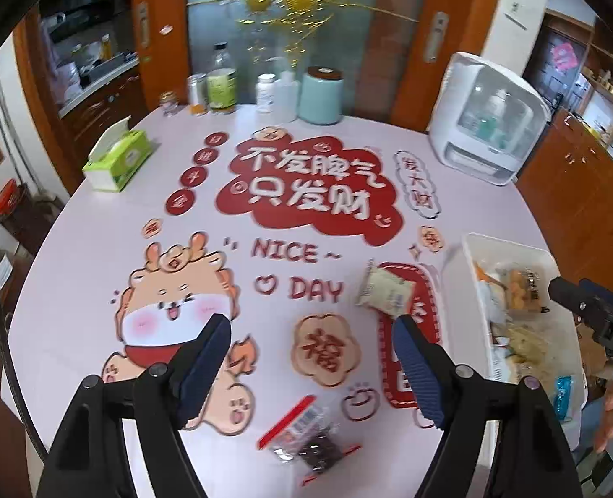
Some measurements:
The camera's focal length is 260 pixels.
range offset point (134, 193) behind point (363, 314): 8.2 centimetres.
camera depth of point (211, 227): 37.5 centimetres.
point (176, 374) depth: 7.0 centimetres.
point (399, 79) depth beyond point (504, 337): 28.6 centimetres.
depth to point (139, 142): 41.4 centimetres.
